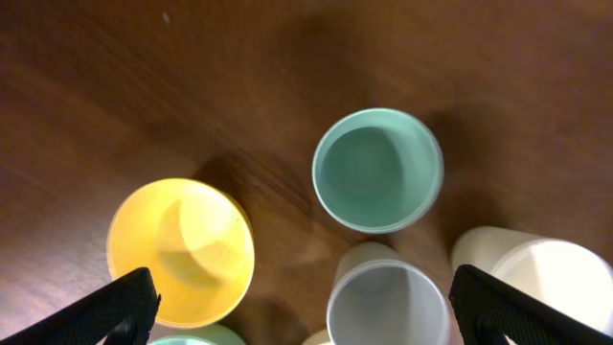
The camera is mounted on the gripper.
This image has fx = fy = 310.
> How much lateral travel brings the tool tip in line with the yellow bowl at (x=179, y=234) (m)? Tell me briefly.
Estimate: 0.117 metres to the left.
> What forward distance along the tool axis separates the fingertips from the mint cup at (x=377, y=159) (m)? Tell me briefly.
About 0.167 metres.
> How far across, left or right, is the mint cup at (x=377, y=159) from the jaws (m)? Tell me briefly.
Just about 0.059 metres to the right.
